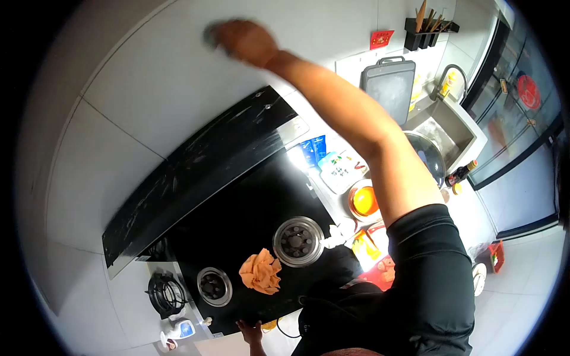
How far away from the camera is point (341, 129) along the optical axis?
277 mm

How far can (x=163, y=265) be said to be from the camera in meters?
0.855

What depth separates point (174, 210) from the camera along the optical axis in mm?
362

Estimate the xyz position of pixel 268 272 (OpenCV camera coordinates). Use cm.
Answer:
(-10.5, 37.5, 70.1)

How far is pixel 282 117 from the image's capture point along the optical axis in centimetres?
38.6

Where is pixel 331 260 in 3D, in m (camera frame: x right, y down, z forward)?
(0.166, 0.329, 0.730)

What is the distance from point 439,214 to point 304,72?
0.299 metres

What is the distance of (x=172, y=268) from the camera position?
839 mm

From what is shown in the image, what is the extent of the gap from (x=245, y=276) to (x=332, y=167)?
612 millimetres

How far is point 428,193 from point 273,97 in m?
0.390

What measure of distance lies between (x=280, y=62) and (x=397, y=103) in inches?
27.22

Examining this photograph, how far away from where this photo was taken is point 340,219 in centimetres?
74.9

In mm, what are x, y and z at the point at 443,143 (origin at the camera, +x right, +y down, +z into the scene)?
(1047, -286, 930)

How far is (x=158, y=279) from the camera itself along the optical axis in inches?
28.59

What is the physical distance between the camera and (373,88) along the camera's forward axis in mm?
621

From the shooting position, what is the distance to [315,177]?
812mm

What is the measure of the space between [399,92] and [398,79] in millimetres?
79
